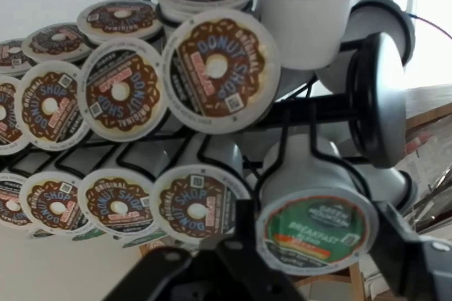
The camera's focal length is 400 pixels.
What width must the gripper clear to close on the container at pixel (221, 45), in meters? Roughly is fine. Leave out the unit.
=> 0.05
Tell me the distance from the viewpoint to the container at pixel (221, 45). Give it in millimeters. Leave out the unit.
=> 161
